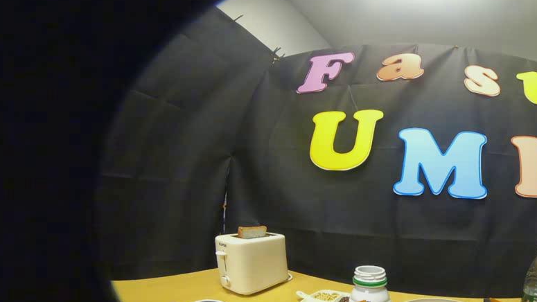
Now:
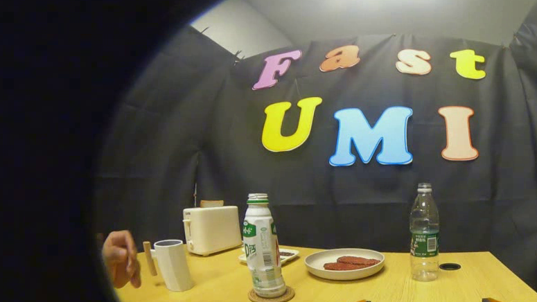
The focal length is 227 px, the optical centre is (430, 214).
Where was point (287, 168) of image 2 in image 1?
[341, 191]
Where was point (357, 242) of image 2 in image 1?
[424, 283]
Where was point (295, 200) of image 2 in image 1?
[350, 229]
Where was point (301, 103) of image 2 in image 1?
[357, 115]
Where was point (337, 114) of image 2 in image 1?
[402, 133]
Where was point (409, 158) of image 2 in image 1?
[483, 193]
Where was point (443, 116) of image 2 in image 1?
[516, 146]
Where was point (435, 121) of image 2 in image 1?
[508, 152]
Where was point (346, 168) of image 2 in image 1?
[413, 198]
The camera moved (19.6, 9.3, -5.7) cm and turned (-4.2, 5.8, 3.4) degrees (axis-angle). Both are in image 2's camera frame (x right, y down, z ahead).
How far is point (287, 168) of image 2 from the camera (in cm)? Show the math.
In image 1: (341, 191)
Lens distortion: too large to triangulate
Estimated depth ≈ 86.5 cm
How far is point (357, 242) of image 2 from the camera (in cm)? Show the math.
In image 1: (424, 283)
Lens distortion: too large to triangulate
Estimated depth ≈ 88.3 cm
